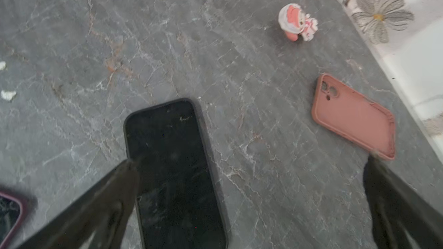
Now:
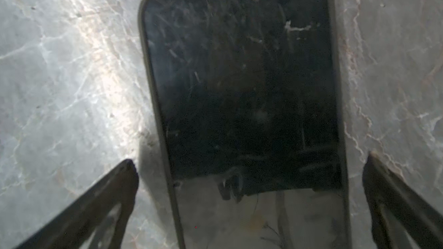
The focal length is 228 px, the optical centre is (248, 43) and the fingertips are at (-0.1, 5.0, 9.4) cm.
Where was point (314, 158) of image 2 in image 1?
[198, 169]
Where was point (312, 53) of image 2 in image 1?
[190, 127]
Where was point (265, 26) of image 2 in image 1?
[172, 120]
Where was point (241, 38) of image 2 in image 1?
[163, 126]
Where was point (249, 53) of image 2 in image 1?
[167, 131]
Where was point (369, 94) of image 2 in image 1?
[218, 141]
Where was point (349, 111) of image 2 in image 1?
[211, 150]
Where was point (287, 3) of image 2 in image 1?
[179, 110]
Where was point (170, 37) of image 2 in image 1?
[136, 131]
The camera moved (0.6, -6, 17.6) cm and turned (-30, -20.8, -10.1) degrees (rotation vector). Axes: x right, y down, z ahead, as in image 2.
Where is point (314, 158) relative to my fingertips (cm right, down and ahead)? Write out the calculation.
Same point in image 1: (198, 169)
Lens distortion: small
With the camera's turn undone = (198, 169) rotated by (30, 20.8, 10.1) degrees = (276, 35)
Parallax in y = 35 - 158 = -123 px
Pixels from centre = 35 - 43 = -8 px
Depth = (focal length * move down - pixels from centre * move ahead) / parallax = (228 * (-6) - (-8) * 17.6) / (-123) = (-1368 - (-140.8)) / (-123) = -1227.2 / (-123) = 10.0 cm
Right of the camera: about 2.9 cm
Down from the camera: about 4.7 cm
Offset = (right, down, depth) - fingertips = (2.9, 4.7, 10.0) - (-0.1, 5.0, 9.4) = (3.0, -0.3, 0.6) cm
Between the fingers? maybe
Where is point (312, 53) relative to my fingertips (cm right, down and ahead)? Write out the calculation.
Same point in image 1: (190, 127)
Lens distortion: small, but non-square pixels can throw off triangulation
Estimated depth: about 9.0 cm
Right of the camera = (x - centre x) * depth / focal length = (312 - 248) * 9.0 / 228 = 2.5 cm
Down from the camera = (y - centre y) * depth / focal length = (53 - 43) * 9.0 / 228 = 0.4 cm
Offset = (right, down, depth) - fingertips = (2.5, 0.4, 9.0) - (-0.1, 5.0, 9.4) = (2.6, -4.6, -0.4) cm
Between the fingers? no
